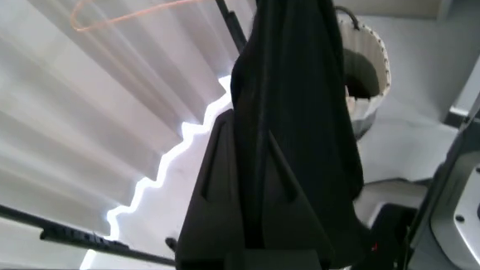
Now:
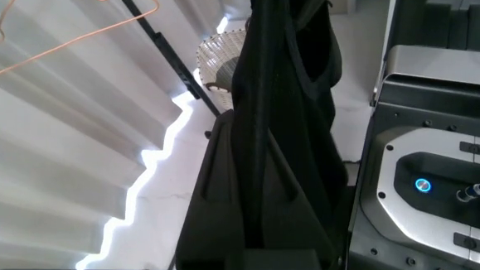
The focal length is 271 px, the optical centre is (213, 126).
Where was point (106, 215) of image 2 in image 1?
[141, 174]
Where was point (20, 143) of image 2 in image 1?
[82, 95]
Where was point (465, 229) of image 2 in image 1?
out of view
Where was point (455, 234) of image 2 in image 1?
out of view
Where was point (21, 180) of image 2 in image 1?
[78, 129]
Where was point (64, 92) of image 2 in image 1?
[128, 54]
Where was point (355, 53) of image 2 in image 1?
[432, 65]
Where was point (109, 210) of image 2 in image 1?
[144, 170]
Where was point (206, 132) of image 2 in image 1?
hidden
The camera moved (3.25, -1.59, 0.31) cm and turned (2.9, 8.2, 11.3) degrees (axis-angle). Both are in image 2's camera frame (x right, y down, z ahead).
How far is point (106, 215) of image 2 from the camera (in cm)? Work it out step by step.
Same point in image 1: (141, 174)
Lens distortion: small
With the camera's turn undone = (141, 174) rotated by (-2.9, -8.2, -11.3) degrees = (110, 209)
Parallax in y = 209 - 215 = -6 px, too small to triangulate
Depth by eye ≈ 129.6 cm
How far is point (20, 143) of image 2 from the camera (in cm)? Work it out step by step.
Same point in image 1: (82, 95)
Lens distortion: small
With the camera's turn undone = (82, 95) rotated by (-2.9, -8.2, -11.3) degrees = (28, 139)
Parallax in x = 28 - 20 = 8 px, too small to triangulate
Depth by eye ≈ 93.1 cm
